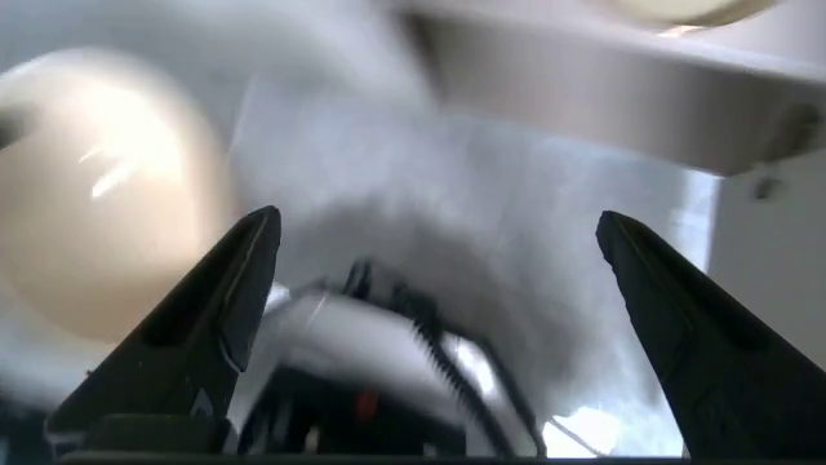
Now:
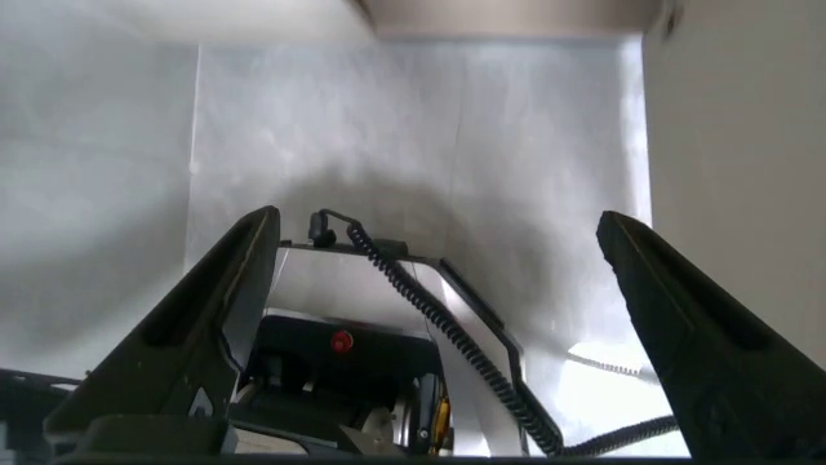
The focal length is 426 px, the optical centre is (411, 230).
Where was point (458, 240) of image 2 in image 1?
[486, 325]
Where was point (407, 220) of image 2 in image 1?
[436, 293]
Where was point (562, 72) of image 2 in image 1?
[622, 178]
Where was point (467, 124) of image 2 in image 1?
[515, 210]
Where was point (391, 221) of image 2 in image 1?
[420, 291]
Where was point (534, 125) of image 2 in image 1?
[584, 225]
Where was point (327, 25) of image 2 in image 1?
[397, 99]
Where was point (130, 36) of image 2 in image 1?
[190, 65]
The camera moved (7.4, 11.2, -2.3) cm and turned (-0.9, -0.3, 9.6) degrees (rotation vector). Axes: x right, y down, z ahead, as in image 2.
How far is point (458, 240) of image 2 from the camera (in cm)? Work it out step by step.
In image 1: (486, 325)
Lens distortion: small
Corrected for the turn = (486, 325) rotated by (0.9, 0.3, -9.6) degrees = (502, 304)
Disparity in y = 304 - 240 = 64 px
Pixels from centre = 304 - 230 = 74 px
Depth = (focal length × move down - pixels from centre × move ahead) / disparity = (426 × 11.2 - 74 × (-2.3)) / 64 = (4771.2 - (-170.2)) / 64 = 4941.4 / 64 = 77.2 cm
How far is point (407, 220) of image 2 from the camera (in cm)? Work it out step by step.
In image 1: (436, 293)
Lens distortion: small
Corrected for the turn = (436, 293) rotated by (0.9, 0.3, -9.6) degrees = (448, 281)
Disparity in y = 281 - 220 = 61 px
Pixels from centre = 281 - 230 = 51 px
Depth = (focal length × move down - pixels from centre × move ahead) / disparity = (426 × 11.2 - 51 × (-2.3)) / 61 = (4771.2 - (-117.3)) / 61 = 4888.5 / 61 = 80.1 cm
